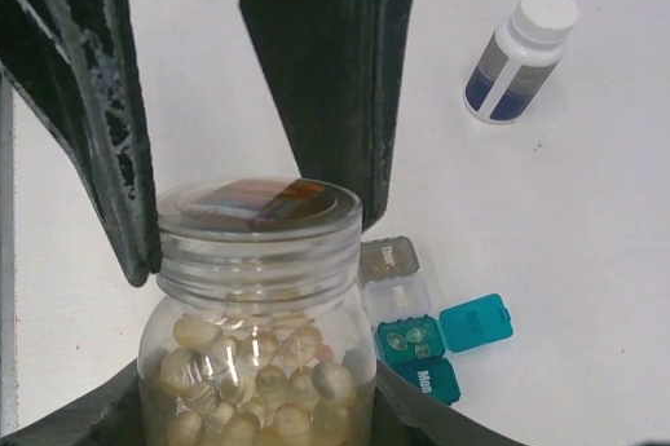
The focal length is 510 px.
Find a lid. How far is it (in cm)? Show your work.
Location: (479, 322)
Edge pixels: (444, 334), (508, 313)
Apparent size = √((508 - 444)² + (334 - 313)²) = 67 px
Physical size ≈ 3.9 cm
Depth = focal length × physical size / apparent size = 510 × 3.9 / 67 = 29.7 cm
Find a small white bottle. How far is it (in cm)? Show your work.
Location: (528, 44)
Edge pixels: (493, 36), (549, 74)
Apparent size = √((549 - 493)² + (74 - 36)²) = 68 px
Physical size ≈ 4.8 cm
Depth = focal length × physical size / apparent size = 510 × 4.8 / 68 = 36.0 cm
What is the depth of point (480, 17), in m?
0.450
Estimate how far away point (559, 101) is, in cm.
41.6
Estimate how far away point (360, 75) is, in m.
0.087
